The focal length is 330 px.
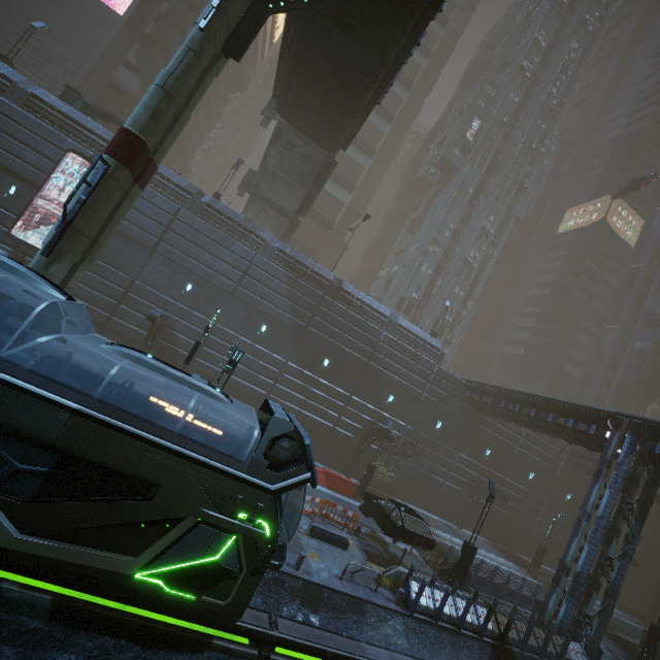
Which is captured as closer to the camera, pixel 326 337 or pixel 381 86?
pixel 381 86

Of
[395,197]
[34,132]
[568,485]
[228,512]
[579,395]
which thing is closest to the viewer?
[228,512]

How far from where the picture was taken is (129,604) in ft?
26.3

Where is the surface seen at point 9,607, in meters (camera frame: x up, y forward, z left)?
(-5.83, 6.92, 6.72)

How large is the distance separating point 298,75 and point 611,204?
62.7m

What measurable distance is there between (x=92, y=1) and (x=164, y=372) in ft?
142

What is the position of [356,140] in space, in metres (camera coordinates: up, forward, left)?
(25.68, 44.78, -3.57)

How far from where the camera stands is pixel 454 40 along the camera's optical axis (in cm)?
5269

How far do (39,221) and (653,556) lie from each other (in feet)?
222

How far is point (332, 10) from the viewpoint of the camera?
13445 millimetres

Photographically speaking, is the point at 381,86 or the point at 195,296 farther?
the point at 195,296

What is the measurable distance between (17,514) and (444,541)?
985 inches

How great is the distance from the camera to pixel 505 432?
3161 cm

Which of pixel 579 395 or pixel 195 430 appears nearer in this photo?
pixel 195 430

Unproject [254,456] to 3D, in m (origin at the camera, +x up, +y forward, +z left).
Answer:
(-3.03, 7.91, 1.82)

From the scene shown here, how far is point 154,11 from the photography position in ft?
114

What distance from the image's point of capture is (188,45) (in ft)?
36.4

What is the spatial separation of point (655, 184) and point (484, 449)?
6457 centimetres

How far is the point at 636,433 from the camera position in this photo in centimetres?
1747

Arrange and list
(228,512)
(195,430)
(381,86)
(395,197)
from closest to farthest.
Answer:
(228,512), (195,430), (381,86), (395,197)

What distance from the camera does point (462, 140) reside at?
48281 mm

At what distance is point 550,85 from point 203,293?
200 ft

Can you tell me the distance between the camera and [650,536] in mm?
37938
